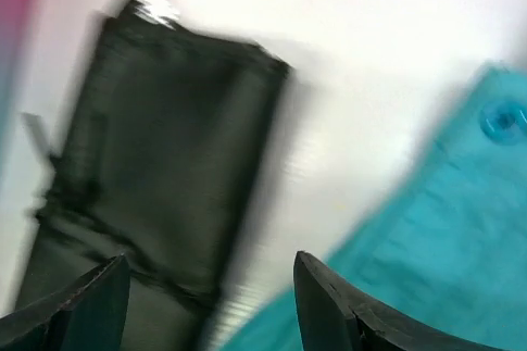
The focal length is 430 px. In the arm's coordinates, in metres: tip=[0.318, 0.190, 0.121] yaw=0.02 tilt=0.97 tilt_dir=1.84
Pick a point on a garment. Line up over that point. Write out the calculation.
Garment: pixel (466, 251)
Going straight down, the gripper lands at: (275, 251)
Gap right in the picture ≈ 0.091 m
Gap up in the picture ≈ 0.002 m
Picture right, in the arm's axes = (cos(yaw), sin(yaw)) = (cos(0.02), sin(0.02)) = (1.000, 0.020)
Picture up, in the arm's axes = (-sin(yaw), cos(yaw)) = (-0.020, 1.000)
Move = gap right × picture right + gap up × picture up = 0.091 × (1.000, 0.020) + 0.002 × (-0.020, 1.000) = (0.091, 0.004) m
Target = tip + move = (0.318, 0.190) + (0.091, 0.004) = (0.409, 0.194) m
Length of the move = √(0.091² + 0.004²) = 0.091 m
Lined up already (within 0.02 m)? 0.091 ≥ 0.02, so no
